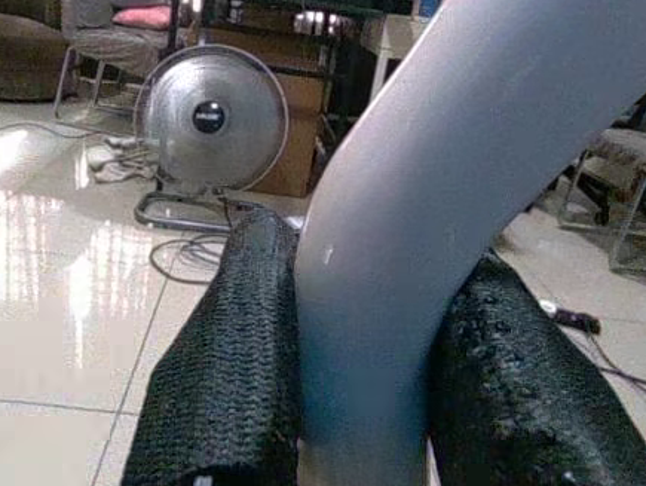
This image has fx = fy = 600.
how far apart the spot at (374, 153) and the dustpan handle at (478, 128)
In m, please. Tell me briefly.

roughly 0.014 metres

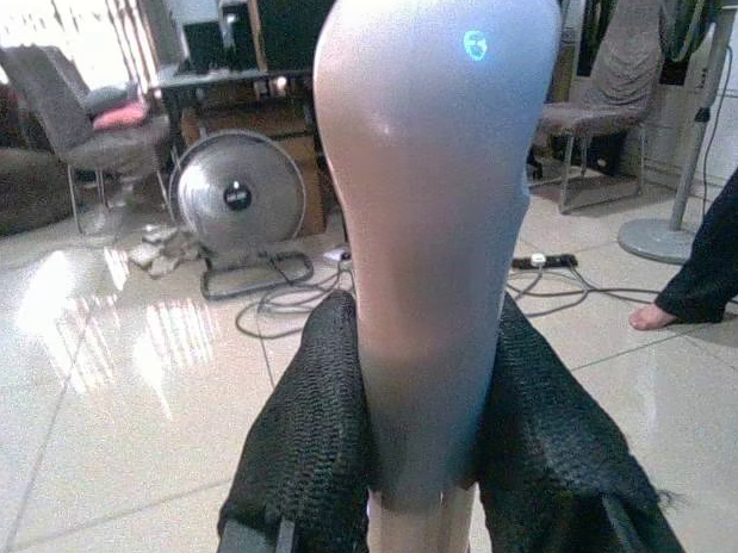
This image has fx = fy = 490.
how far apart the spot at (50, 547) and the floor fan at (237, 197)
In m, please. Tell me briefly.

roughly 0.967 metres

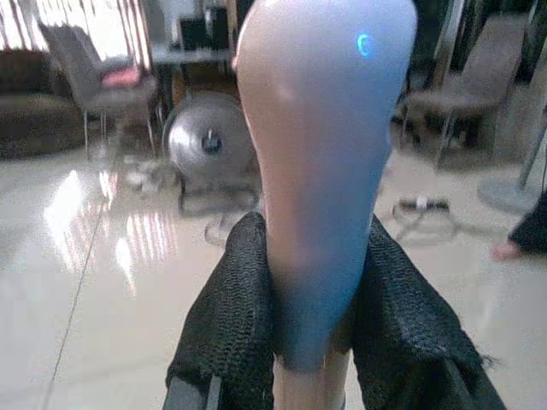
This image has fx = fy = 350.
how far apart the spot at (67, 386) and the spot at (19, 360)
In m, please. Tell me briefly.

roughly 0.174 metres

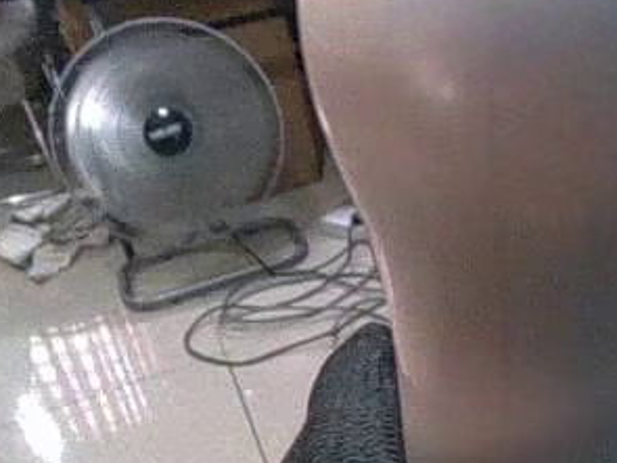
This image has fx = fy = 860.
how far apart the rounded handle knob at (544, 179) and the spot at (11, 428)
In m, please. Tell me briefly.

roughly 1.470 metres

